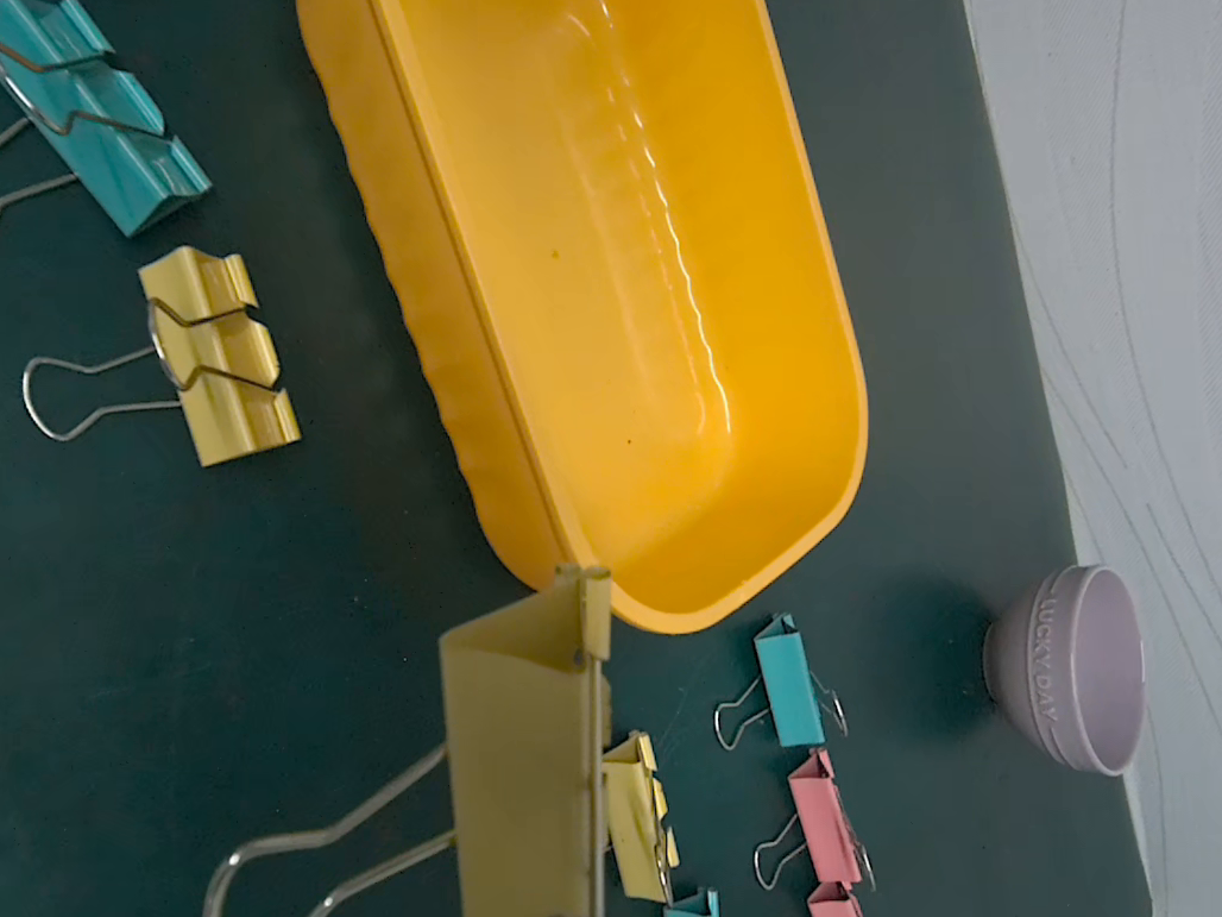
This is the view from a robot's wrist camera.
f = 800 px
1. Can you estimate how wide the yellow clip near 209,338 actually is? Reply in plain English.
Roughly 2.9 centimeters.
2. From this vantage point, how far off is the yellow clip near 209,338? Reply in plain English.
That's 21.3 centimeters.
